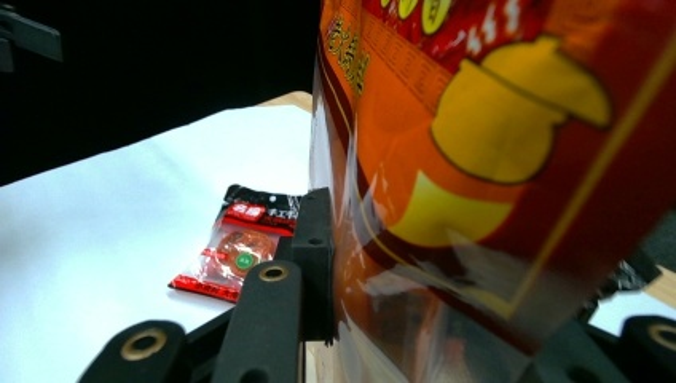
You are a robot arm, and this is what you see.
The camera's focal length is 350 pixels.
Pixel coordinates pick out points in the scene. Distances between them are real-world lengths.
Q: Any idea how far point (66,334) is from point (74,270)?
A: approx 7.8cm
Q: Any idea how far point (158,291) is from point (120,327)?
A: approx 4.4cm
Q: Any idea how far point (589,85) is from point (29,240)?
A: approx 52.9cm
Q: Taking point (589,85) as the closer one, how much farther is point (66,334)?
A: 27.6cm.
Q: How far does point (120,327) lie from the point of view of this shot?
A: About 31.4cm.
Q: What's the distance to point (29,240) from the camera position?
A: 39.6cm.
